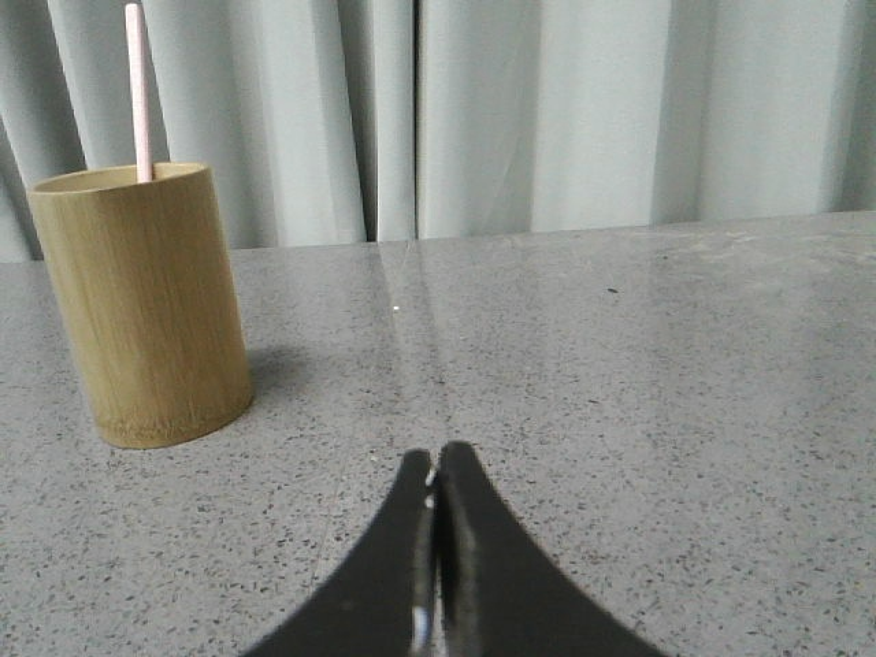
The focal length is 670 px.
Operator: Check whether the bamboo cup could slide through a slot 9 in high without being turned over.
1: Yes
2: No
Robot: 1
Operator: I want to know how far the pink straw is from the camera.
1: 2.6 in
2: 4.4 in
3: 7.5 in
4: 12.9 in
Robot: 4
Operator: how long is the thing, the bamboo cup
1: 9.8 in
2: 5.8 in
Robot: 2
